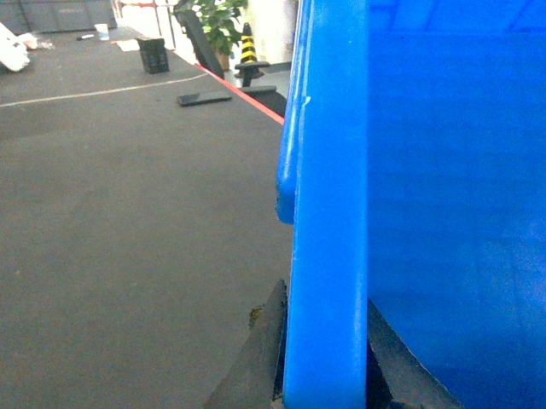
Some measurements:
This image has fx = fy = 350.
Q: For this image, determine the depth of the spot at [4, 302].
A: 0.453 m
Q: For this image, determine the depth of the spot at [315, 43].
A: 0.087 m
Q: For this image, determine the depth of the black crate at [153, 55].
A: 1.405 m
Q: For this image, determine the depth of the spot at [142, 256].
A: 0.523 m
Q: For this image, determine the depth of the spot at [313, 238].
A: 0.071 m
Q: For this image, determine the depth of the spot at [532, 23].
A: 0.265 m
